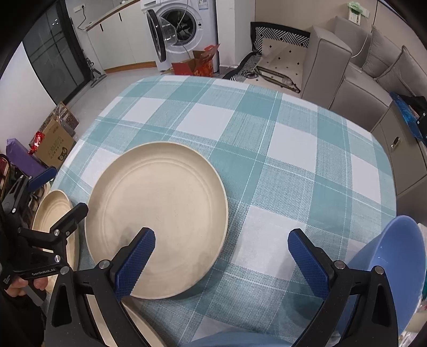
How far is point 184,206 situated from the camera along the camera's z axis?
0.198m

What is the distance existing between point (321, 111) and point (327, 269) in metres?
0.321

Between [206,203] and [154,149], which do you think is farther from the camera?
[154,149]

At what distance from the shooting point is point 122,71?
140.8cm

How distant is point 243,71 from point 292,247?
1.391 meters

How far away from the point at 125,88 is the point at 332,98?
67.15 inches

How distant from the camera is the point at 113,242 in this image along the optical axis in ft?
0.583

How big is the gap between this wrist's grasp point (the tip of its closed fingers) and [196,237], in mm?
60

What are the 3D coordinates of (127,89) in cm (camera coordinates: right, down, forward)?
(-25.7, -26.0, 34.0)

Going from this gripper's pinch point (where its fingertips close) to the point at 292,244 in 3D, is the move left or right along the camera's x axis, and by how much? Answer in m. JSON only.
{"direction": "right", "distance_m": 0.049}

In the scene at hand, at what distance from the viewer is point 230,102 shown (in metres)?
0.279

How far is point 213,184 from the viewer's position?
190 millimetres

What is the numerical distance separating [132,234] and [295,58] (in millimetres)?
1762

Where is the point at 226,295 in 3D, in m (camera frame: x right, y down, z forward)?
(0.006, 0.123, 0.152)

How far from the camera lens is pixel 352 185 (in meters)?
0.197

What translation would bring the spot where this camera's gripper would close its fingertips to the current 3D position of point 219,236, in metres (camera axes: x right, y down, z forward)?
(-0.002, 0.015, 0.030)

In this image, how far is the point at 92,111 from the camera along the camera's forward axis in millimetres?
1098

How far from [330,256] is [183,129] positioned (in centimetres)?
28.6

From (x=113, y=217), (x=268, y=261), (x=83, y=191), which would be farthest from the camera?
(x=83, y=191)

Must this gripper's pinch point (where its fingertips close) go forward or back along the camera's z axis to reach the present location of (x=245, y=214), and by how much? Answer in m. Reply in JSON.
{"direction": "forward", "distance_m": 0.062}

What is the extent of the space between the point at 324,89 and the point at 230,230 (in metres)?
0.954

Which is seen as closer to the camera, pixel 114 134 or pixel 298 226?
pixel 298 226

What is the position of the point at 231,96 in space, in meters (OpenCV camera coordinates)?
(0.020, -0.170, 0.285)

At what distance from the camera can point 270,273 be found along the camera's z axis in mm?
160

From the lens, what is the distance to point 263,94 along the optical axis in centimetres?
28.7

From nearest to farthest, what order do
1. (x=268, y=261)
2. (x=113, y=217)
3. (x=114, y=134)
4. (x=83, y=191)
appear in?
(x=268, y=261) < (x=113, y=217) < (x=83, y=191) < (x=114, y=134)

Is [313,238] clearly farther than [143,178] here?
No
